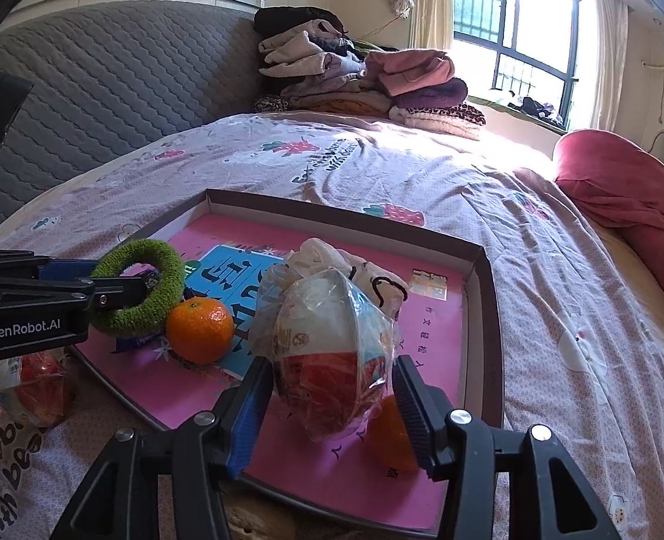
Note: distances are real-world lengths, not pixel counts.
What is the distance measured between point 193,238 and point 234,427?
240 millimetres

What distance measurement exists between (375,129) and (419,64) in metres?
0.488

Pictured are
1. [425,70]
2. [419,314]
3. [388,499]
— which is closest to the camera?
[388,499]

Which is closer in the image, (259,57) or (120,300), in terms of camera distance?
(120,300)

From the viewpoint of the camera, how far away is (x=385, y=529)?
0.067 metres

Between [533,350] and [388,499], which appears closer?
[388,499]

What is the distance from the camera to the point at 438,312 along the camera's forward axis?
0.196 metres

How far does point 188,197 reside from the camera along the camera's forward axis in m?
0.334

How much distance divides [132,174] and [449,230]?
21.31 inches

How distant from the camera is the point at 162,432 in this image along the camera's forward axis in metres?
0.064

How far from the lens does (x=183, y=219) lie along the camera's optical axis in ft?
0.898

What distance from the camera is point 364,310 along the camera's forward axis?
0.107 metres

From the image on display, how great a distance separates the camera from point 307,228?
10.79 inches

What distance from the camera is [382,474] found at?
10.6 centimetres

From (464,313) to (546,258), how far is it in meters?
0.188

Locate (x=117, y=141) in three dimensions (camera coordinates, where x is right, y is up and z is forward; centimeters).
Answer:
(-60.6, 37.8, 57.7)

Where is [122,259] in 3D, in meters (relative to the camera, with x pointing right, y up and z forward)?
(-0.145, 0.010, 0.159)

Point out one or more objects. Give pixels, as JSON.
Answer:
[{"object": "walnut", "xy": [258, 533]}]
